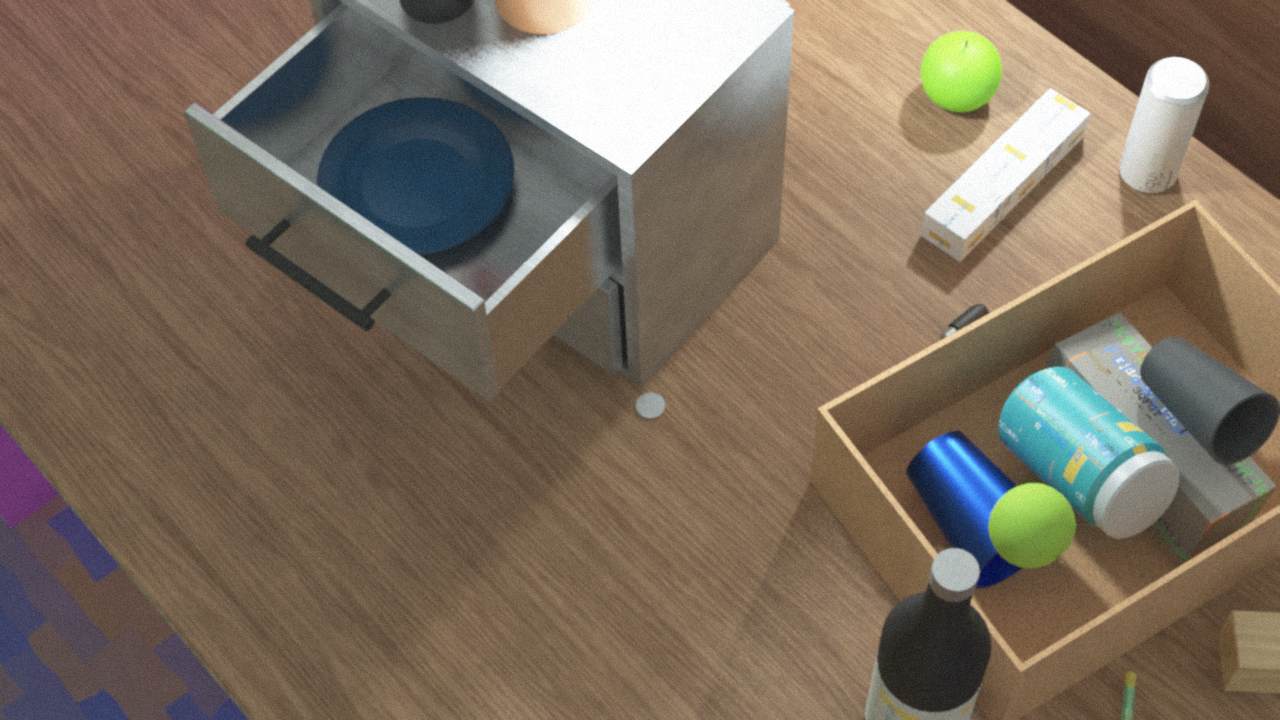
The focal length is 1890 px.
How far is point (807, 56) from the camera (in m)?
1.831
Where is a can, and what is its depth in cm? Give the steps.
Pixel: (1163, 124)
Edge pixels: (1134, 115), (1191, 134)
Span in pixels = √((1191 - 1134)² + (134 - 115)²) = 60 px
True span ≈ 5.2 cm
Distance from the camera = focal length × true span / span in pixels = 1890 × 5.2 / 60 = 163.8 cm
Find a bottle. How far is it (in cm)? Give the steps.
Pixel: (932, 648)
Edge pixels: (882, 628), (990, 650)
Span in pixels = √((990 - 882)² + (650 - 628)²) = 110 px
True span ≈ 7.5 cm
Distance from the camera = focal length × true span / span in pixels = 1890 × 7.5 / 110 = 128.9 cm
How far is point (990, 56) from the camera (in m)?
1.744
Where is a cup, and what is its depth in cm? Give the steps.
Pixel: (1210, 400)
Edge pixels: (1141, 364), (1265, 441)
Span in pixels = √((1265 - 1141)² + (441 - 364)²) = 146 px
True span ≈ 11.2 cm
Distance from the camera = focal length × true span / span in pixels = 1890 × 11.2 / 146 = 145.0 cm
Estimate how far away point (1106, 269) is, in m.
1.578
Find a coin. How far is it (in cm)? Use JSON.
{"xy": [650, 405], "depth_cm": 162.7}
